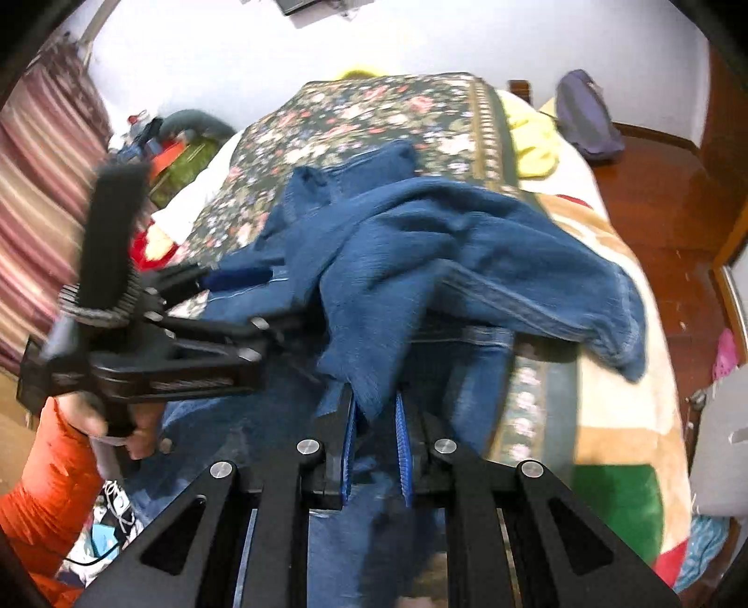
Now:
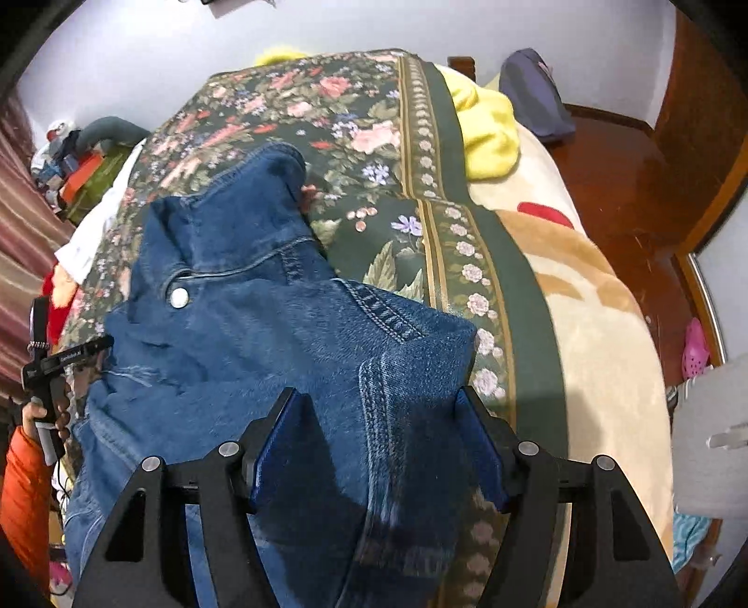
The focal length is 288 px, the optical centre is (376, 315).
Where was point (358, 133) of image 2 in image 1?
[444, 141]
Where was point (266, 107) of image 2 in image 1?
[371, 115]
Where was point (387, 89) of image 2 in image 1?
[462, 110]
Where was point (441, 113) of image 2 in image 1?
[501, 129]
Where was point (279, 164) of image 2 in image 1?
[406, 151]
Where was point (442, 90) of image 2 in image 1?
[501, 112]
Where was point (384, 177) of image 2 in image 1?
[465, 170]
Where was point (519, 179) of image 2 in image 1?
[556, 178]
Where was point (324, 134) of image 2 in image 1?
[420, 140]
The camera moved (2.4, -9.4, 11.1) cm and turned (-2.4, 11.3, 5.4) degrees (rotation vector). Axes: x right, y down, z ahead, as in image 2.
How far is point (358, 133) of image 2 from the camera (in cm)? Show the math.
Same point in image 1: (444, 141)
Lens distortion: too large to triangulate
Depth by eye ≈ 27.1 cm
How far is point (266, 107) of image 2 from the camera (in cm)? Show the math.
Same point in image 1: (371, 115)
Lens distortion: too large to triangulate
Depth by eye ≈ 30.4 cm
